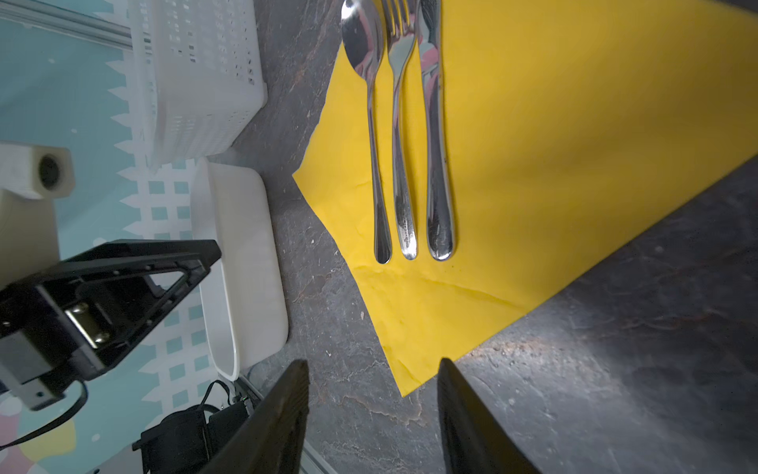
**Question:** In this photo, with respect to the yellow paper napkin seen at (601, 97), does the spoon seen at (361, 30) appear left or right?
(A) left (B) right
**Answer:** A

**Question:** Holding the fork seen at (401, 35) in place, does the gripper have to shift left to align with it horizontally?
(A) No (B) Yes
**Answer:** A

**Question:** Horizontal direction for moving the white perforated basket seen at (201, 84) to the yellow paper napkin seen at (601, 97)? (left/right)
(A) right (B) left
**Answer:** A

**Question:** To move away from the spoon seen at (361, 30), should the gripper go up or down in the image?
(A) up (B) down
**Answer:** B

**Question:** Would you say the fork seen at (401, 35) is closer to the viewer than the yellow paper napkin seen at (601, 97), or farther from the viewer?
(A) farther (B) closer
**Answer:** A

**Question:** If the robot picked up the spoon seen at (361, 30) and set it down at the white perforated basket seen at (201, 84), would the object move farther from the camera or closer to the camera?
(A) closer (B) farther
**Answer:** B

